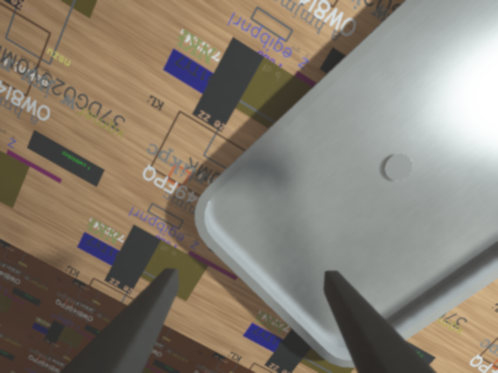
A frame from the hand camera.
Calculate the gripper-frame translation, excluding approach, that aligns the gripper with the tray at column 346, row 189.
7.2 cm to the right, 2.0 cm up
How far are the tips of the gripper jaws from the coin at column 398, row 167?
approximately 14.4 cm
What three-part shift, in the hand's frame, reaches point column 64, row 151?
14.5 cm to the left, 4.8 cm up, 10.0 cm forward
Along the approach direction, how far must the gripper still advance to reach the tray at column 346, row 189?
approximately 9.3 cm
